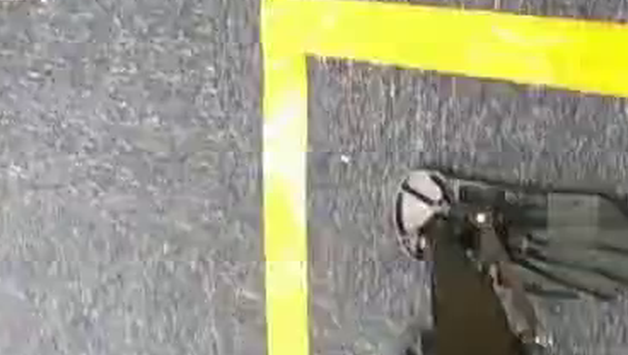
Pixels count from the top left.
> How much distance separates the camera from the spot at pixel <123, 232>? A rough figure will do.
The spot at pixel <123, 232> lies at roughly 79 centimeters from the camera.
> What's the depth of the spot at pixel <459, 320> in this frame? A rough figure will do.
The distance between the lens and the spot at pixel <459, 320> is 41 centimeters.
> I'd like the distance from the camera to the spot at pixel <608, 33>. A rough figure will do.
The depth of the spot at pixel <608, 33> is 47 centimeters.
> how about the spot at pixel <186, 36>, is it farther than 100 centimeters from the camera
No
